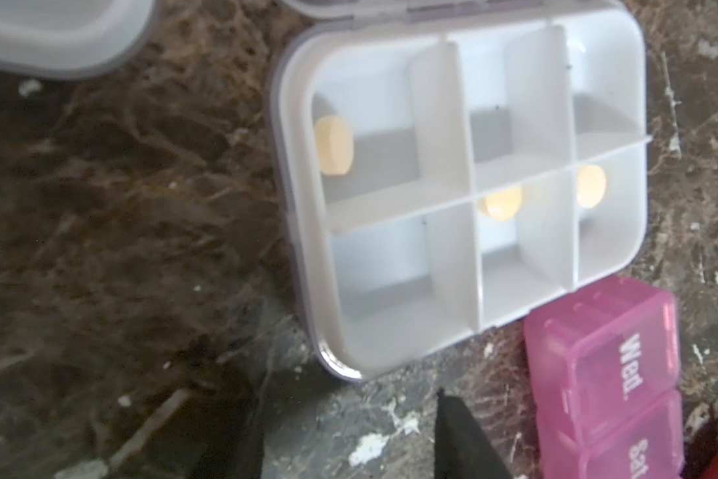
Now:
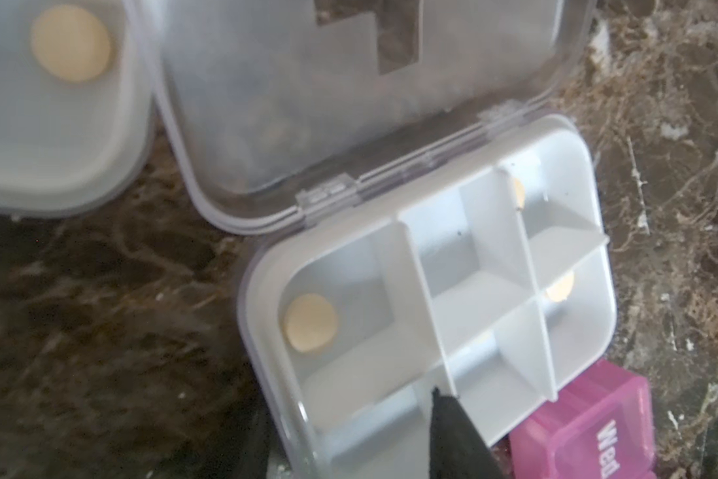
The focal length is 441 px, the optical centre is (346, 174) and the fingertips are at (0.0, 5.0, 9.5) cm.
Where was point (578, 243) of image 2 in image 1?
[618, 137]
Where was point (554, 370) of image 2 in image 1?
[578, 265]
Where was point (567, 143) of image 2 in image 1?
[620, 26]
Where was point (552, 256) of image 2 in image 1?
[591, 143]
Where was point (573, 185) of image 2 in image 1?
[618, 83]
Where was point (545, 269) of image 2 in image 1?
[584, 145]
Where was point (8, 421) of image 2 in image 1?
[24, 300]
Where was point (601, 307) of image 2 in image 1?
[628, 218]
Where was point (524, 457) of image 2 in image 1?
[542, 370]
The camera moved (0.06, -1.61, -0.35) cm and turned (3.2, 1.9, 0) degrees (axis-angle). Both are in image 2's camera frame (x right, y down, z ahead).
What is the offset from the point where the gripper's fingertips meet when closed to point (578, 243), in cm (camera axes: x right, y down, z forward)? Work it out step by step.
In image 1: (618, 137)
Lens distortion: small, but non-square pixels can throw off triangulation
Depth by eye ≈ 10.8 cm
Right of the camera = (x - centre x) × depth / focal length = (578 - 346) × 10.8 / 441 = 5.7 cm
Down from the camera = (y - centre y) × depth / focal length = (243 - 174) × 10.8 / 441 = 1.7 cm
From the fingertips = (right, down, depth) - fingertips = (5.7, 1.7, 10.8) - (0.0, 5.0, 9.5) = (5.7, -3.3, 1.3) cm
Is that point where the fingertips would close? no
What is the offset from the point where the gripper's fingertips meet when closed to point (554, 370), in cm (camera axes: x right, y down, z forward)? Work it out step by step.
In image 1: (578, 265)
Lens distortion: small, but non-square pixels can throw off triangulation
Depth by eye ≈ 10.3 cm
Right of the camera ≈ 4.9 cm
Down from the camera ≈ 4.3 cm
From the fingertips = (right, down, depth) - fingertips = (4.9, 4.3, 10.3) - (0.0, 5.0, 9.5) = (4.9, -0.7, 0.8) cm
Is that point where the fingertips would close? maybe
